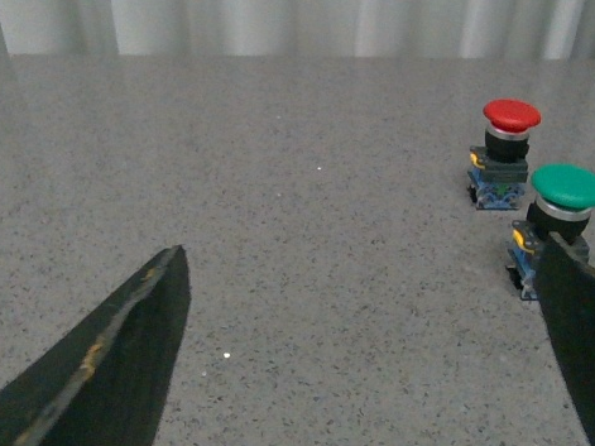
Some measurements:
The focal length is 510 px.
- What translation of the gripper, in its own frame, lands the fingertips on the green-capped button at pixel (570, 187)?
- right: 130 mm, down: 80 mm and forward: 142 mm
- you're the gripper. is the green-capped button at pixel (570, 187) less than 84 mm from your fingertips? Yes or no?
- no
